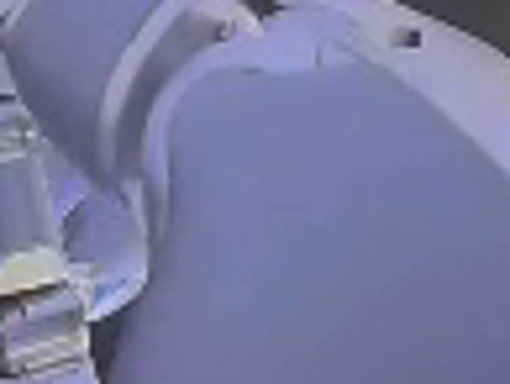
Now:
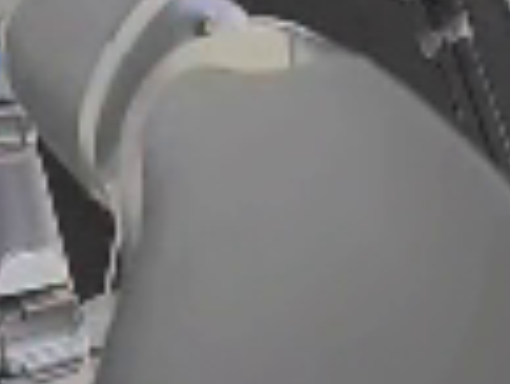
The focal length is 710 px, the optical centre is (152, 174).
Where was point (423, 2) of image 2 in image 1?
out of view
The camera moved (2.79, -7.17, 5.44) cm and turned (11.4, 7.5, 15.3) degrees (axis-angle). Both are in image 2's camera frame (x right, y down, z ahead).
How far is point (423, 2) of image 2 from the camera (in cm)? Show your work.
Same point in image 1: out of view, so can't triangulate
Depth ≈ 65.0 cm
